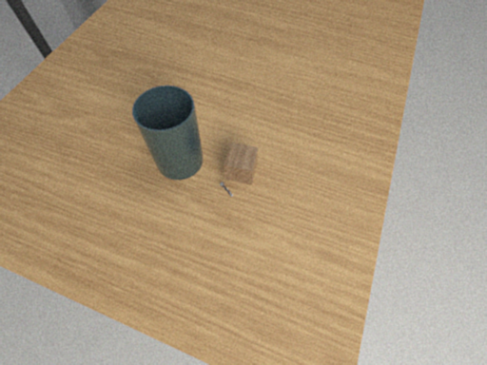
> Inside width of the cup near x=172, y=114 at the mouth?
92 millimeters
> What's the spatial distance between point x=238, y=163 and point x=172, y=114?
152 millimeters
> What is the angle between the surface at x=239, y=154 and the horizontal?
0 degrees
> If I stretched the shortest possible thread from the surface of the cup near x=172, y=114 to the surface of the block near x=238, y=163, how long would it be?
51 millimeters
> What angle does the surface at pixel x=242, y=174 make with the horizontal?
90 degrees
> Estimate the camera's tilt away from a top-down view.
30 degrees
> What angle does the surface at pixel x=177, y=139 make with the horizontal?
89 degrees
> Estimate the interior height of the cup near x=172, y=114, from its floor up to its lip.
145 millimeters
